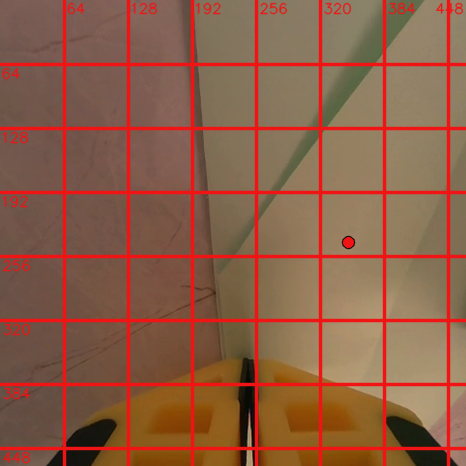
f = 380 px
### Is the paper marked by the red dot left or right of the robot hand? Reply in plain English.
Compared with the jaws, the paper marked by the red dot is off to the right.

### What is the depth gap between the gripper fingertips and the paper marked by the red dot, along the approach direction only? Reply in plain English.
To be level with the paper marked by the red dot, the gripper must still advance 0.5 inches.

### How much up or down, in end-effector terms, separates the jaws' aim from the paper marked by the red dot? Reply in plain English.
Seen from the wrist camera, the paper marked by the red dot sits off the gripper axis vertically, at 1.2 inches up.

